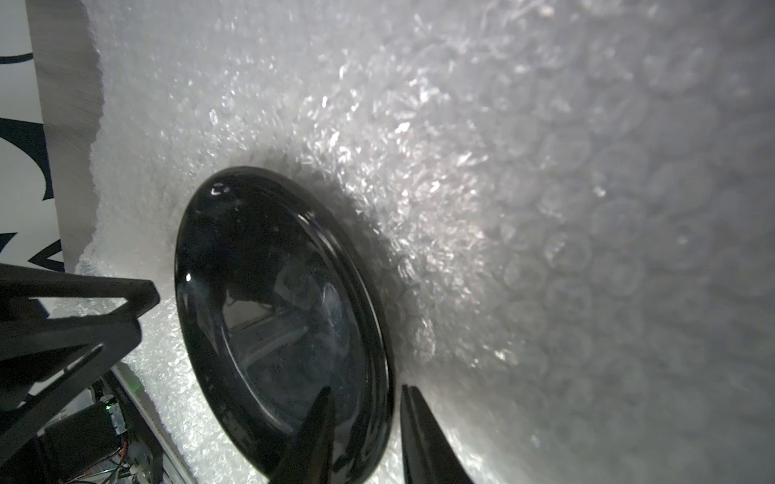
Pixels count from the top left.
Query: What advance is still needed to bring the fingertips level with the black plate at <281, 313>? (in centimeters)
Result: 4.7 cm
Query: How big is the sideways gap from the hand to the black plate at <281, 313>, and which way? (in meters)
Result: left: 0.051 m
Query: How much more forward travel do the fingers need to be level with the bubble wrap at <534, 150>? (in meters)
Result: 0.018 m
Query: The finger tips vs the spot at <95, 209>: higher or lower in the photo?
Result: lower
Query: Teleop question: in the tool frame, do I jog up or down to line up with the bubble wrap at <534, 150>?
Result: up
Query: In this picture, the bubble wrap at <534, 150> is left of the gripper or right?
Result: right
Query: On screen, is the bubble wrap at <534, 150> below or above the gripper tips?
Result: above
